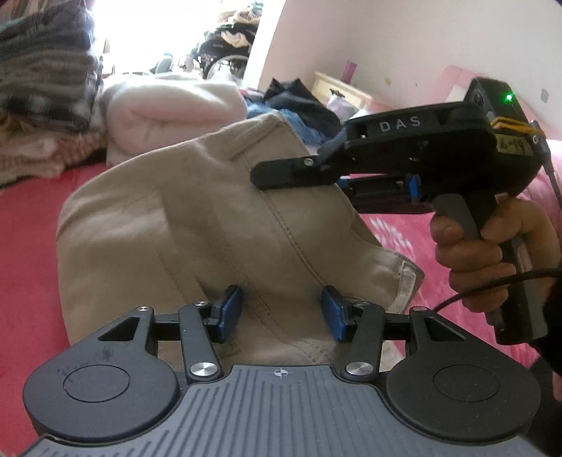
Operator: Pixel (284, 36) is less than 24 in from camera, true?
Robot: no
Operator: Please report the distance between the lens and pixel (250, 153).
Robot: 6.3 in
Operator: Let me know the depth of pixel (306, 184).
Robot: 5.9 in
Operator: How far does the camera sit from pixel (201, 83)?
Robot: 14.0 in
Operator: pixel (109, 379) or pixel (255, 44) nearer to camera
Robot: pixel (109, 379)
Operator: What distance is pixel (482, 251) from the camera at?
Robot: 4.6 in
